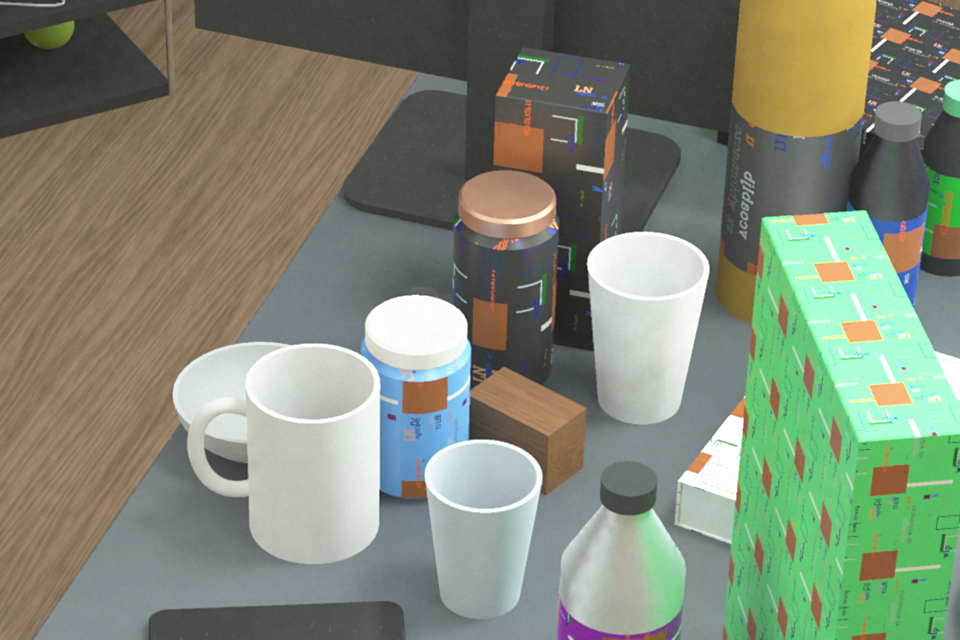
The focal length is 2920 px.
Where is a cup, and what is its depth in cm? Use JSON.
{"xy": [482, 523], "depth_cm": 169.5}
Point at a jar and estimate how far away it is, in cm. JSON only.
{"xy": [417, 386], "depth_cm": 178.3}
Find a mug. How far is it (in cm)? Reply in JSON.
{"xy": [304, 461], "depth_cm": 174.2}
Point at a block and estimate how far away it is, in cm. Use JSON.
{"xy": [530, 423], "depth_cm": 183.1}
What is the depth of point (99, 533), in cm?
296.7
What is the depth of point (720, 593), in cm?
177.4
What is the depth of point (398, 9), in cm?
210.2
